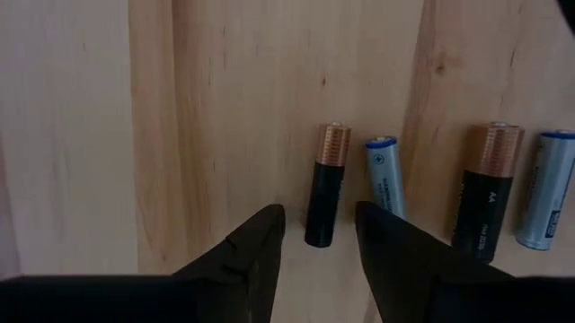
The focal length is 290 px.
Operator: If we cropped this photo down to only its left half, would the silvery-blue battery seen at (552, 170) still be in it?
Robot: no
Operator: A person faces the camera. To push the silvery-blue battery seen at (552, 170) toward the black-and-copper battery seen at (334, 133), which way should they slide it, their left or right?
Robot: right
